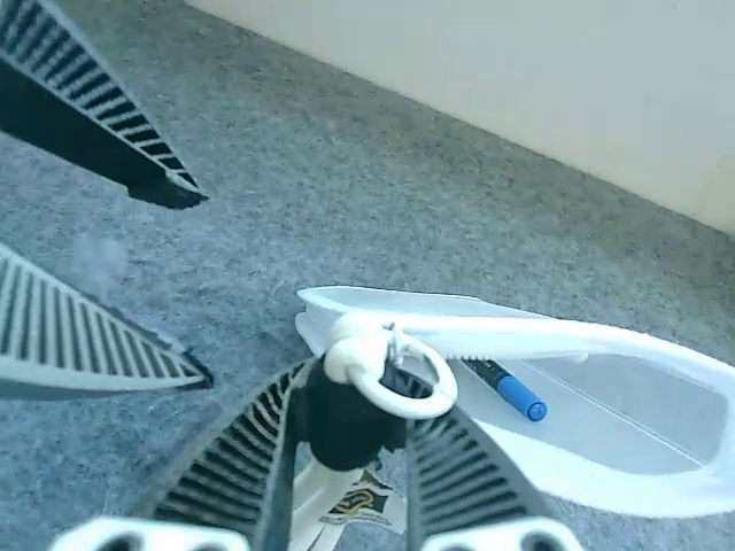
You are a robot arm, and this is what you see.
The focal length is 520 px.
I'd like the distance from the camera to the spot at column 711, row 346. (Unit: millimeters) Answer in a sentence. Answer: The spot at column 711, row 346 is at a depth of 408 mm.
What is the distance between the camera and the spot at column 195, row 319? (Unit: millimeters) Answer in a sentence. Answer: The z-distance from the camera to the spot at column 195, row 319 is 304 mm.
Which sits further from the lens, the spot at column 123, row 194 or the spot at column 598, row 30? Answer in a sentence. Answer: Out of the spot at column 598, row 30 and the spot at column 123, row 194, the one further from the camera is the spot at column 598, row 30.
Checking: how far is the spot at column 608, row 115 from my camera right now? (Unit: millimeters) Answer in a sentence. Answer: The estimated depth of the spot at column 608, row 115 from the camera is 478 mm.
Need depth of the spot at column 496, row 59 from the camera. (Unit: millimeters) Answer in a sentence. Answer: The spot at column 496, row 59 sits 473 mm from the camera.
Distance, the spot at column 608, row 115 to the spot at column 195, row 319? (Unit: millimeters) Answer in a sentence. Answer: Going straight from the spot at column 608, row 115 to the spot at column 195, row 319 covers 402 mm.
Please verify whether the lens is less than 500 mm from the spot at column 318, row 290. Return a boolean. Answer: true
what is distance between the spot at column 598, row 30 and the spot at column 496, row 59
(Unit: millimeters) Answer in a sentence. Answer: The distance of the spot at column 598, row 30 from the spot at column 496, row 59 is about 86 mm.
